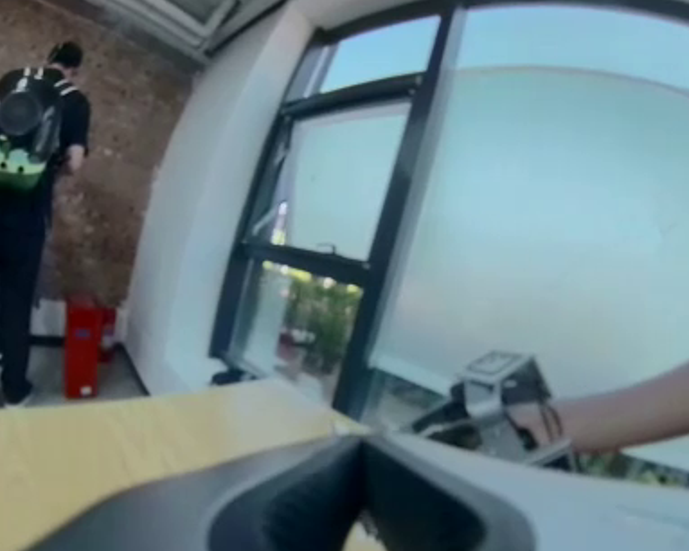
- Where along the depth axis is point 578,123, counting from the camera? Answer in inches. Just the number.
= 28.5
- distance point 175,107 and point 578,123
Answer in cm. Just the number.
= 282.5
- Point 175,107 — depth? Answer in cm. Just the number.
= 203.4
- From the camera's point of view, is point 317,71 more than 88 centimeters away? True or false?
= True.
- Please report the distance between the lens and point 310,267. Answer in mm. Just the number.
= 1226
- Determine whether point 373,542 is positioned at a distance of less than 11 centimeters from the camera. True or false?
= False.
